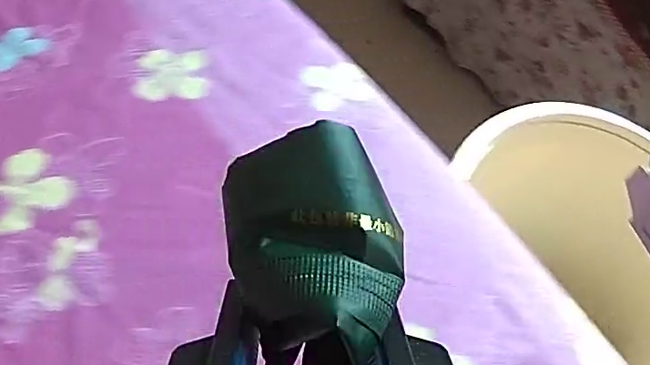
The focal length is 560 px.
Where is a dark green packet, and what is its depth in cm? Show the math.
Location: (314, 237)
Endpoints: (241, 288), (402, 232)
Size in the image = √((402 - 241)² + (288 - 232)²) = 170 px
Physical size ≈ 3.2 cm
Depth = focal length · physical size / size in the image = 560 · 3.2 / 170 = 10.5 cm
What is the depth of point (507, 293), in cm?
21.0
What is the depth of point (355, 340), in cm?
9.4
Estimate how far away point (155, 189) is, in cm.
22.5
